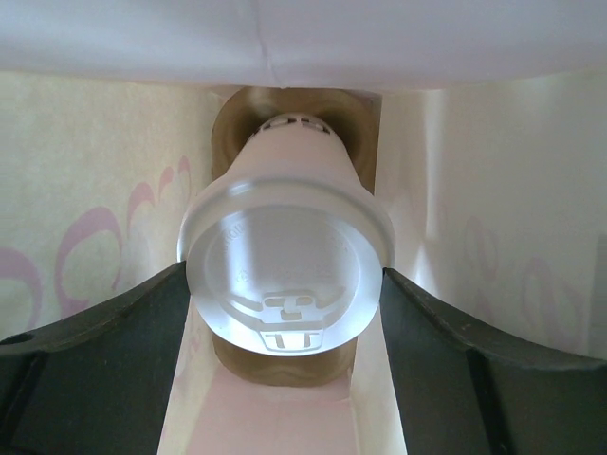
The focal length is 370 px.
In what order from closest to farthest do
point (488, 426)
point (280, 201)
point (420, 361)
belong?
point (488, 426) < point (420, 361) < point (280, 201)

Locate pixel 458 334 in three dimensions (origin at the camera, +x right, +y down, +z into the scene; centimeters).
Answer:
(3.4, 2.3, 8.1)

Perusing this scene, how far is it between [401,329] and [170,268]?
82 millimetres

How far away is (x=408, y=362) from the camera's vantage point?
0.109 m

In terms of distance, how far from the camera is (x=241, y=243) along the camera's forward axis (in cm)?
13.5

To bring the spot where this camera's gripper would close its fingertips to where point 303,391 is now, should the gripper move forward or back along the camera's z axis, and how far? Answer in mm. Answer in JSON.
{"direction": "forward", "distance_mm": 126}

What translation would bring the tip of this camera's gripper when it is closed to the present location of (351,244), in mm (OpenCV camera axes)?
(24, -12, -13)

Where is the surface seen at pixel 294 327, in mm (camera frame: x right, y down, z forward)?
(-3, 39, 147)

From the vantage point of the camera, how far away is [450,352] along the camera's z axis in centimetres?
7.8

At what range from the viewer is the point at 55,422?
0.220ft

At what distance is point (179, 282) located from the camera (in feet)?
0.426

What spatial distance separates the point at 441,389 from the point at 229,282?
0.084 m

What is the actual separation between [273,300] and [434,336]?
7.0 cm

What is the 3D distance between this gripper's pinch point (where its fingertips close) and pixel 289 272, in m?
0.010

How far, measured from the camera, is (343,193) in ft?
0.445

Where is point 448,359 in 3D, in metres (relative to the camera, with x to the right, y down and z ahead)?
(0.031, 0.028, 0.079)

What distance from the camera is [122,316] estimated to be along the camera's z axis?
9.1 cm

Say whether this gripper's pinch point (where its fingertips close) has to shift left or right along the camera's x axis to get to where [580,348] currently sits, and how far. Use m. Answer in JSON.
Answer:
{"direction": "right", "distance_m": 0.066}

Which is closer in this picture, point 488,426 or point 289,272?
point 488,426

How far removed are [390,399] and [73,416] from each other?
0.171 m

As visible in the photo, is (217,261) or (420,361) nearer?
(420,361)

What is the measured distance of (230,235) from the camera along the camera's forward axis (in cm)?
13.4

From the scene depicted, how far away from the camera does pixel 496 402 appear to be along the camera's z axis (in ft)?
0.198

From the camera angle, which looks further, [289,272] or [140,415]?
[289,272]

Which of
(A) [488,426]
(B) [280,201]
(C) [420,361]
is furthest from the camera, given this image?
(B) [280,201]

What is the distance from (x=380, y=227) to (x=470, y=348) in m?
0.076
